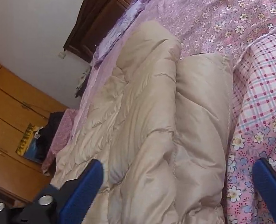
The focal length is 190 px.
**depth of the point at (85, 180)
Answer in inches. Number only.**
3.6

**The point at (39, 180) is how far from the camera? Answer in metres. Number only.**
1.917

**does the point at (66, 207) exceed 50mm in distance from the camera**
yes

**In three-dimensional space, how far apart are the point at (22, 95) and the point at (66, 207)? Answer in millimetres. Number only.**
2948

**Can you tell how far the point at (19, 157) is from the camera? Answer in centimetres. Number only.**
191.8

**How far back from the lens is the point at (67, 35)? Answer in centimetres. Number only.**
212.3

